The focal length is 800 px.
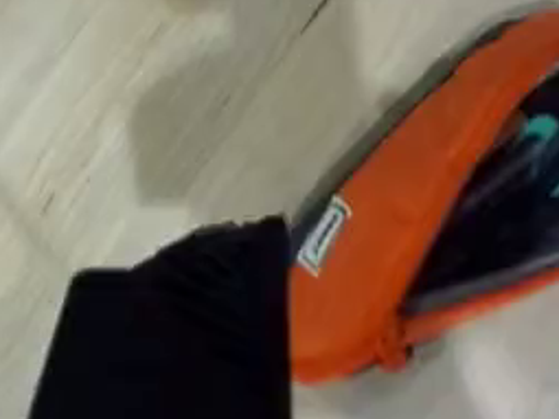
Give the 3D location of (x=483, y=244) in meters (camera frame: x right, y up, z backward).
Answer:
(0.099, -0.017, -0.385)

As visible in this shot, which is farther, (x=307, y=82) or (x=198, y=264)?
(x=307, y=82)

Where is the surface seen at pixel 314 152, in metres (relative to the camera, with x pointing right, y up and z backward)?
(0.019, 0.030, -0.422)

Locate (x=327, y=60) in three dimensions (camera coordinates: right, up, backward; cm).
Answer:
(2.5, 7.8, -41.4)

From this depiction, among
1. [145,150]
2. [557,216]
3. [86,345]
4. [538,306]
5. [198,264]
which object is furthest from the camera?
[538,306]

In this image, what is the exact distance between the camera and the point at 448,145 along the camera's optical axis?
0.333m

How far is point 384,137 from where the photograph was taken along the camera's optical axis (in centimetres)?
42.3

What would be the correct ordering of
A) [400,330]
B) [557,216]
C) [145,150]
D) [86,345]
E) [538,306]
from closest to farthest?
[86,345] < [400,330] < [557,216] < [145,150] < [538,306]

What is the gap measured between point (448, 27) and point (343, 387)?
20.3 cm

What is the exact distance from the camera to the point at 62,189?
0.415 metres

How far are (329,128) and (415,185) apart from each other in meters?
0.094

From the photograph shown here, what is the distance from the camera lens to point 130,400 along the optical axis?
0.115 m

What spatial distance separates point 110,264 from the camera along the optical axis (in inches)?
16.67

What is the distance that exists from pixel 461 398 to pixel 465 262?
4.48 inches

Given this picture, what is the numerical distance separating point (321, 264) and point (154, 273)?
0.240m

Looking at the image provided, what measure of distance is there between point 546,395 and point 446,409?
0.058m

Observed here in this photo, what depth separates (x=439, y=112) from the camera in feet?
1.160

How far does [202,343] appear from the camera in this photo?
126 millimetres

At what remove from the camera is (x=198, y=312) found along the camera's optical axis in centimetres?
13.4

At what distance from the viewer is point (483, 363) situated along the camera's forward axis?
1.468 feet

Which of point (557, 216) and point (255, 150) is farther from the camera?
point (255, 150)

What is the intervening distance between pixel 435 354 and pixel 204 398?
348mm

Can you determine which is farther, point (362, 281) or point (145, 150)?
point (145, 150)
